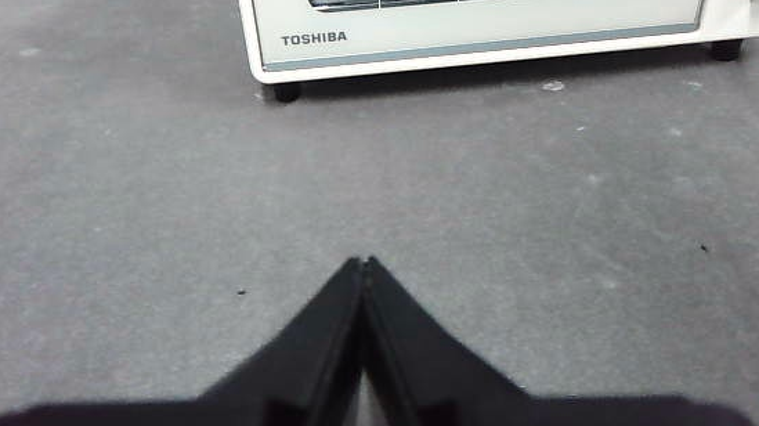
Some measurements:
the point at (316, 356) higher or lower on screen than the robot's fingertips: lower
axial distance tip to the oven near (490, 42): 31.1cm
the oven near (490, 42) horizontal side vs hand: right
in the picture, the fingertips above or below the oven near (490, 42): below
